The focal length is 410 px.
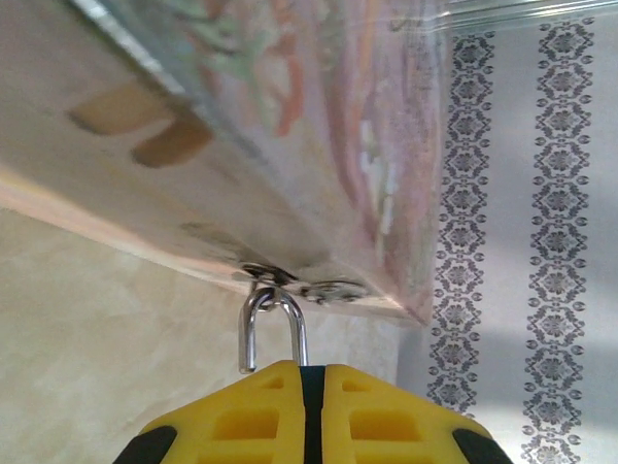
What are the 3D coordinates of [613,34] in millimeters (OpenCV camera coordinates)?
(439, -285, 581)

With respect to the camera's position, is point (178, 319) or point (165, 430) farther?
point (178, 319)

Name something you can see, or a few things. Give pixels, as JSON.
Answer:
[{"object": "polished silvery shackle", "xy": [247, 332]}]

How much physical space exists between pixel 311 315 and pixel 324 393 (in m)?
0.207

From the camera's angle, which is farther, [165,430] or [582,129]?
[582,129]

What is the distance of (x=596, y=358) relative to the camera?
0.539 meters

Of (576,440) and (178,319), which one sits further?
(576,440)

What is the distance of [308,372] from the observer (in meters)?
0.084

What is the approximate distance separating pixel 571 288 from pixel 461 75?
367 mm

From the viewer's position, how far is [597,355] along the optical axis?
53.9 centimetres

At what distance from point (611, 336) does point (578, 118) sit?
311mm

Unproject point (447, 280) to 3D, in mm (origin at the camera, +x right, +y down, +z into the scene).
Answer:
(216, 76, 628)

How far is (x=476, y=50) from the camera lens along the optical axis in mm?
656

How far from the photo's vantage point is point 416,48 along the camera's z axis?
0.465 ft

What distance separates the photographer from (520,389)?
569 millimetres

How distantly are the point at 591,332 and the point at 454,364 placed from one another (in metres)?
0.188

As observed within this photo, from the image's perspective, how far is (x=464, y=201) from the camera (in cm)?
63.4

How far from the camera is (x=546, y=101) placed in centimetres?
60.5
